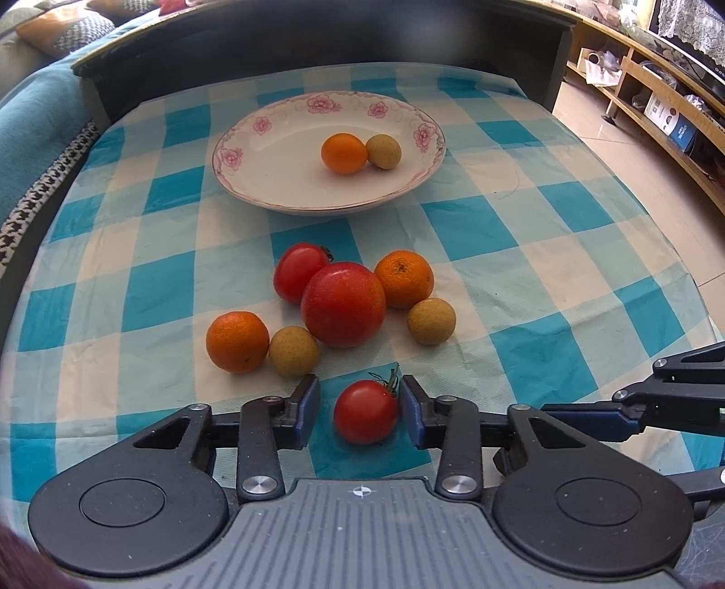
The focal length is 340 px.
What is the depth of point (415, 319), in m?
0.172
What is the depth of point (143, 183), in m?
0.259
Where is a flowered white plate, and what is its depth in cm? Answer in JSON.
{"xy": [254, 181], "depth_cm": 24.0}
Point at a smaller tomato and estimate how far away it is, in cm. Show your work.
Pixel: (299, 271)
Opposite edges: (278, 296), (316, 245)
Size in pixels = sqrt((316 - 278)^2 + (296 - 245)^2) = 64 px
Actual size ≈ 3.5 cm
Depth = focal length * actual size / size in pixels = 340 * 3.5 / 64 = 18.6 cm
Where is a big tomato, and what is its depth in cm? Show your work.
Pixel: (343, 304)
Opposite edges: (300, 305), (386, 305)
Size in pixels = 386 - 300 = 86 px
Actual size ≈ 4.2 cm
Depth = focal length * actual size / size in pixels = 340 * 4.2 / 86 = 16.6 cm
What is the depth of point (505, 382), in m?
0.168
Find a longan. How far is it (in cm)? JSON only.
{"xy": [383, 151], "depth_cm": 23.7}
